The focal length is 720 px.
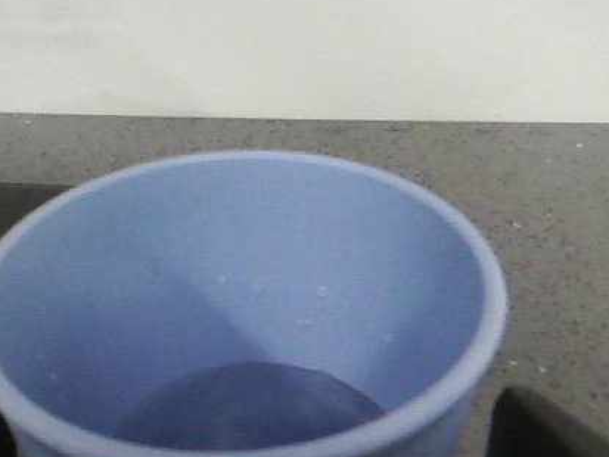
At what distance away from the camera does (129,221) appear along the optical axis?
11.7 cm

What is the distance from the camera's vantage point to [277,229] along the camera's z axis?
12.7 centimetres

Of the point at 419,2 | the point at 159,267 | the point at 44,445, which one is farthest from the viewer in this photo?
the point at 419,2

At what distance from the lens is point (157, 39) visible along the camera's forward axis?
1.359ft

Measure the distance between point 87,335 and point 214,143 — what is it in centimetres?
30.4

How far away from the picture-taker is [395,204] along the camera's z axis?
11.6 centimetres

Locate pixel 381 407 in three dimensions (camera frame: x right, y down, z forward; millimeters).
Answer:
(13, 31, 125)

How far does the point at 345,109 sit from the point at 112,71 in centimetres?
14.0

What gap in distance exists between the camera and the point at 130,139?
41.3cm

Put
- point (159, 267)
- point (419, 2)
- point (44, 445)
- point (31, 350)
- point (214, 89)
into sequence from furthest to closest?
point (214, 89), point (419, 2), point (159, 267), point (31, 350), point (44, 445)

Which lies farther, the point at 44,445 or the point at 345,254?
the point at 345,254

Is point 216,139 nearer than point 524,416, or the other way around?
point 524,416

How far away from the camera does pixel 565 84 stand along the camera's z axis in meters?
0.421

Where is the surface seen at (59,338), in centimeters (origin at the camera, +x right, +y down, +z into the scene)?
(-3.7, 1.7, 10.7)

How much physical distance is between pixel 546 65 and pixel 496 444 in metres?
0.347

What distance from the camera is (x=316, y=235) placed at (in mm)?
126

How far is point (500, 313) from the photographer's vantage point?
9.0 cm

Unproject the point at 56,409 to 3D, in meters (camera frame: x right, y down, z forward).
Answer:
(-0.036, 0.027, 0.104)

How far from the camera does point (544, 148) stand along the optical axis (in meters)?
0.405

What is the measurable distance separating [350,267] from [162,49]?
1.070ft

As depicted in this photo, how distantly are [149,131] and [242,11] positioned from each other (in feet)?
0.287

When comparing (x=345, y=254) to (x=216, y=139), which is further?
(x=216, y=139)

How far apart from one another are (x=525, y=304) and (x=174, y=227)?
20.0cm
